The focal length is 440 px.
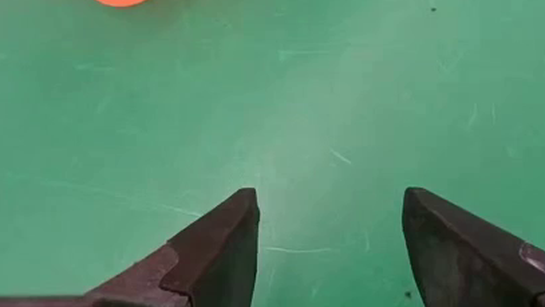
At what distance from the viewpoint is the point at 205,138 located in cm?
18.5

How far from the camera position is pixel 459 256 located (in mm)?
77

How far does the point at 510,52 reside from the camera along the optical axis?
0.637 feet

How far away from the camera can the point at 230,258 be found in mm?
79

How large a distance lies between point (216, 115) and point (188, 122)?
12 millimetres

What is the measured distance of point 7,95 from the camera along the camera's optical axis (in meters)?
0.193

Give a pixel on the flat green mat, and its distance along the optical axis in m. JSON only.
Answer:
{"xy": [125, 130], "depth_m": 0.187}

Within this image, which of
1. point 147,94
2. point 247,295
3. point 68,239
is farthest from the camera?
point 147,94

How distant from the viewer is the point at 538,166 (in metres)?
0.176

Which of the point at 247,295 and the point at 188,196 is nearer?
the point at 247,295

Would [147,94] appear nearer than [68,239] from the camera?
No

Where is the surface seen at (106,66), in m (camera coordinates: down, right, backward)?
(-0.040, -0.075, -0.197)

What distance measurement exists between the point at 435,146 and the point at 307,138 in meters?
0.054

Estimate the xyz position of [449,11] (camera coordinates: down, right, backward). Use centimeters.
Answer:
(-6.9, 8.5, -20.3)

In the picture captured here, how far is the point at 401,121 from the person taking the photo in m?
0.185

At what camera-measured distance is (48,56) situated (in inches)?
7.86

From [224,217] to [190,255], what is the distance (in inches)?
0.69

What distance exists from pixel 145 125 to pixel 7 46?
0.079 meters
